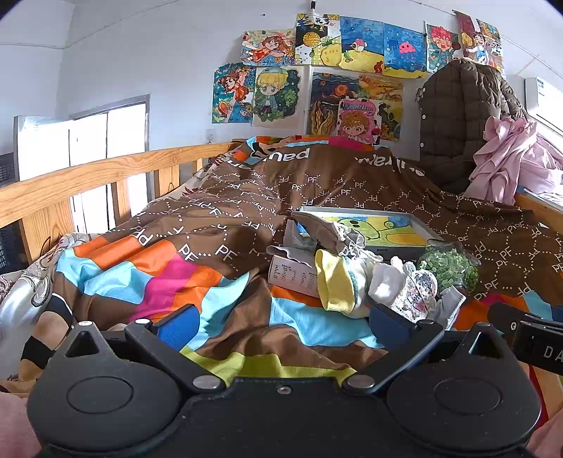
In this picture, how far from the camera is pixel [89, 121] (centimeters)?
151.3 centimeters
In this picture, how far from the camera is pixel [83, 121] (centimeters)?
151.1 centimeters
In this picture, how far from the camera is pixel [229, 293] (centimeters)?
34.4 centimeters
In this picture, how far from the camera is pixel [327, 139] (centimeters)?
105.8 centimeters
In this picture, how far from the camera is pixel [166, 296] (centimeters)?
27.7 centimeters
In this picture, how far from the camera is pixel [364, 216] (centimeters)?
76.4 centimeters
